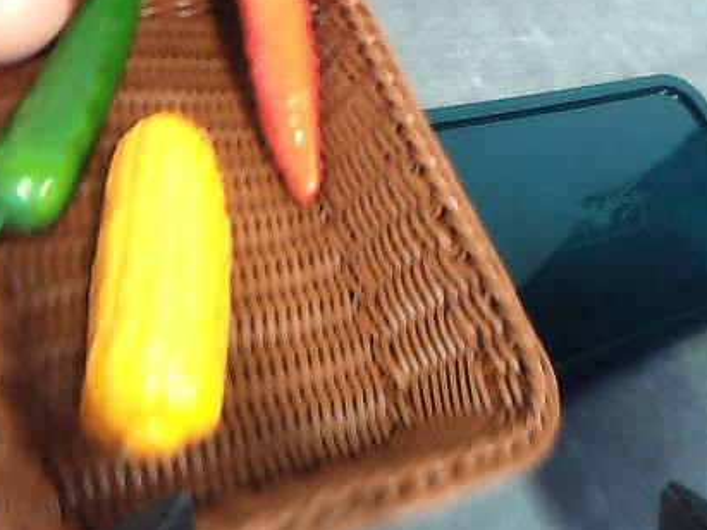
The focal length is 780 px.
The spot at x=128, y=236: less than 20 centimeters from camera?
no
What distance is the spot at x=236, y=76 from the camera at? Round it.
39 centimeters
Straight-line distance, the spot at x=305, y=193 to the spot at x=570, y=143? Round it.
19 centimeters
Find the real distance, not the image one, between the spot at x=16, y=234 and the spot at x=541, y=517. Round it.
24 centimeters
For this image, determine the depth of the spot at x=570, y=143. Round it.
46 centimeters
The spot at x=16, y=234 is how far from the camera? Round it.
31 centimeters
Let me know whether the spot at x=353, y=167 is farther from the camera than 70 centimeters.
no
